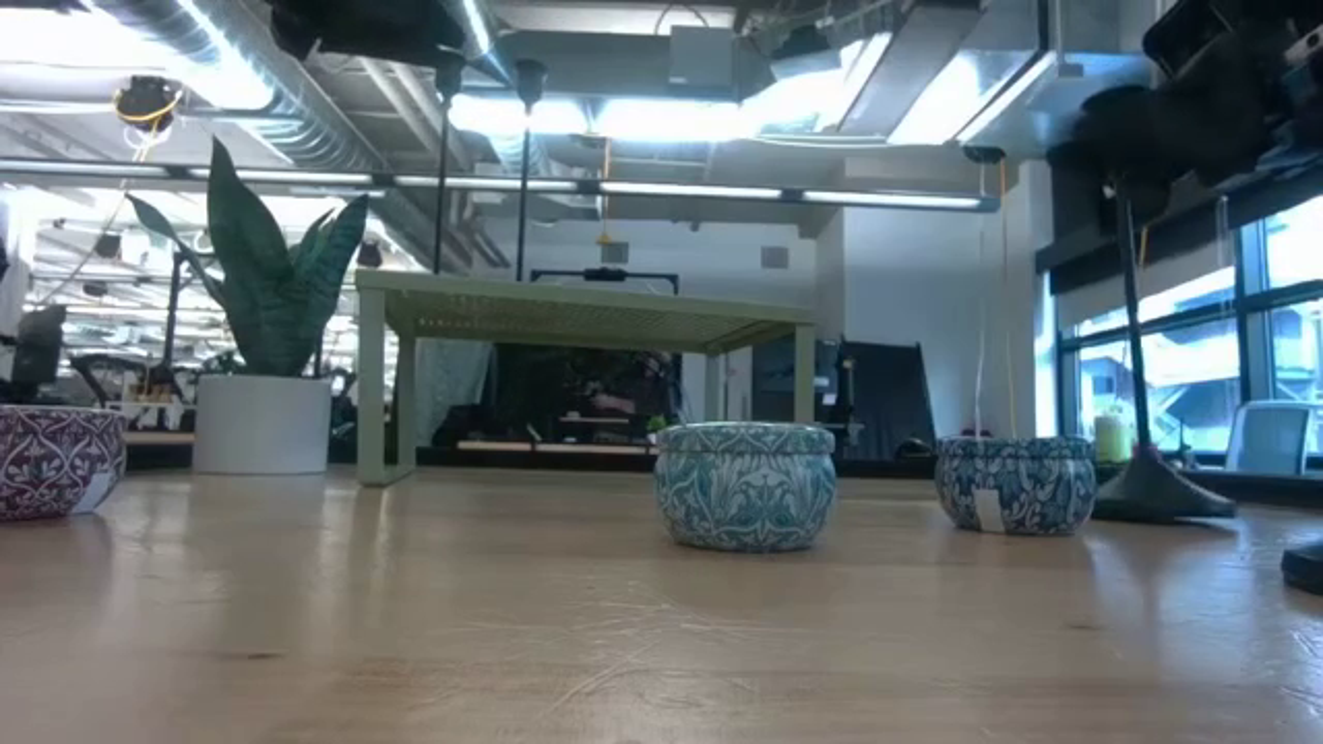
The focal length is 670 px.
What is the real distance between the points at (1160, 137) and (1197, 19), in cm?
9.5
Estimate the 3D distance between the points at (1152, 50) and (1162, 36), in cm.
1.0
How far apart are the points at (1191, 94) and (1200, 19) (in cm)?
6.4
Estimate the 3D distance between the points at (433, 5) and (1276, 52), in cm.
47.0
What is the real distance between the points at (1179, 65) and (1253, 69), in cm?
7.7
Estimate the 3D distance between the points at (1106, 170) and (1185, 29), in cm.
9.6
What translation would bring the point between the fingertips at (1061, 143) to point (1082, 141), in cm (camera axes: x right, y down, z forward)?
0.3, 0.4, -1.4
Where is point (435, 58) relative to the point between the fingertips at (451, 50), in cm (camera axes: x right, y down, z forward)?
-1.6, -0.1, 1.5
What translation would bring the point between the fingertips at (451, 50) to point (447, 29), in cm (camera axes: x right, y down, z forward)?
0.6, 0.1, -2.9
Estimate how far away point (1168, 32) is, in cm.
40.4
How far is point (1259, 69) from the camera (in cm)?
33.7
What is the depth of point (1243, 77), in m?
0.337
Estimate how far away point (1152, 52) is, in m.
0.418
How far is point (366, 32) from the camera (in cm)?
43.8
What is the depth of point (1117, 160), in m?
0.395
